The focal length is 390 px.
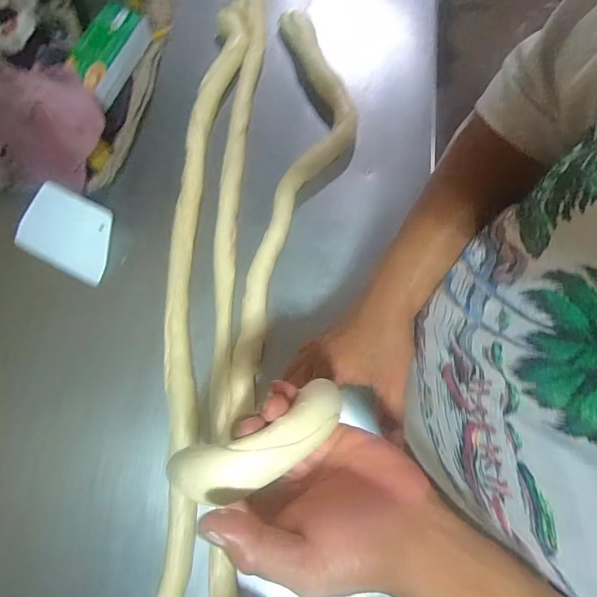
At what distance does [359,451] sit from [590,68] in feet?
0.929

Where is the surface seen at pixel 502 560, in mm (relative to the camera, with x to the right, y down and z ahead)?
(116, 149, 222)

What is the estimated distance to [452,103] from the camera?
1.781 metres

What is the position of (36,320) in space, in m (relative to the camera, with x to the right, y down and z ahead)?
(-0.378, 0.032, 0.565)

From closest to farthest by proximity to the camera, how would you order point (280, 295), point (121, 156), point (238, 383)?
1. point (238, 383)
2. point (280, 295)
3. point (121, 156)

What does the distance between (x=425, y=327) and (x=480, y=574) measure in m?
0.180

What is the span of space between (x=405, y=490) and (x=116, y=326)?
0.524m

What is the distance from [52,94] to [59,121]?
0.044 m

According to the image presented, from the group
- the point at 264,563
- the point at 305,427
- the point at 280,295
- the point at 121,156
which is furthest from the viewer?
the point at 121,156

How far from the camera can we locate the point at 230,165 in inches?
23.36

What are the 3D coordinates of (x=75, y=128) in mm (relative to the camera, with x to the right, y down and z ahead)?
(-299, -228, 525)

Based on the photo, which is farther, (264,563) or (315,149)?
(315,149)

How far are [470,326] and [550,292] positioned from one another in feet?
0.195

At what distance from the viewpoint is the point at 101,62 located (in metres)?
0.602

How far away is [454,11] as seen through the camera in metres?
1.760

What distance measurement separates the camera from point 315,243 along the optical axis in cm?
57.7

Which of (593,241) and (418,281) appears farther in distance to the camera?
(418,281)

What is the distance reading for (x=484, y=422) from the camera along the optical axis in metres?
0.257

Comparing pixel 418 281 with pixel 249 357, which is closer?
pixel 418 281

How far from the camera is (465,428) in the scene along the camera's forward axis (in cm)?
27.6

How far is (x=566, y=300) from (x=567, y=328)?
1.8 cm

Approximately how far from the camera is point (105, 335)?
0.606 metres

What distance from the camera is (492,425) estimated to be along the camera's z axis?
9.84 inches
